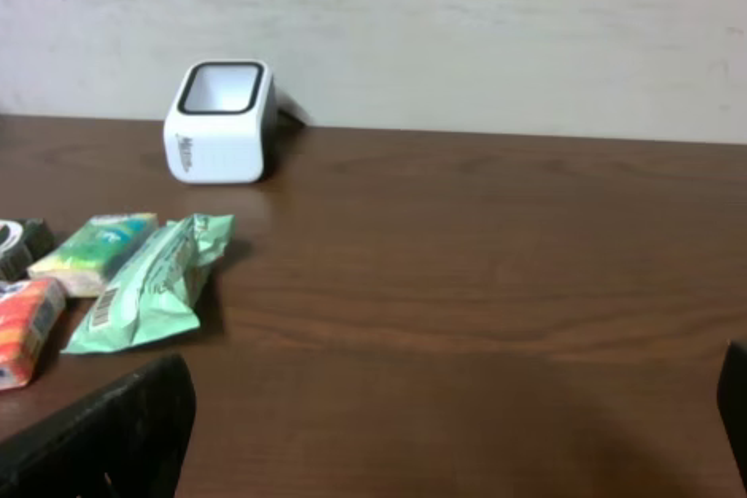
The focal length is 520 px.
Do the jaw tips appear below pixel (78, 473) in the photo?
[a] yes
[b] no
b
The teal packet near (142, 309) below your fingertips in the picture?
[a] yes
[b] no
b
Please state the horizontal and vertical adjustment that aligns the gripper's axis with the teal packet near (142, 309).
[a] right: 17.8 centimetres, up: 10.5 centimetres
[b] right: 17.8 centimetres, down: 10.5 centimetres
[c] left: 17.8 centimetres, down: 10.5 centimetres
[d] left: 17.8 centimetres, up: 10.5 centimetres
c
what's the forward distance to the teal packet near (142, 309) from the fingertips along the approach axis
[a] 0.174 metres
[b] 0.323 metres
a
